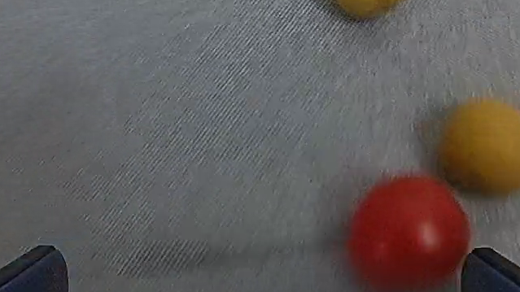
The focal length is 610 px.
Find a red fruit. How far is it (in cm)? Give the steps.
Pixel: (409, 233)
Endpoints: (404, 176), (412, 289)
Apparent span = sqrt((412 - 404)^2 + (289 - 176)^2) = 113 px
True span ≈ 2.9 cm
Distance = focal length * true span / apparent span = 610 * 2.9 / 113 = 15.7 cm
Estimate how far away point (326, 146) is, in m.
0.171
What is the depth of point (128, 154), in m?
0.171
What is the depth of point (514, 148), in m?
0.152
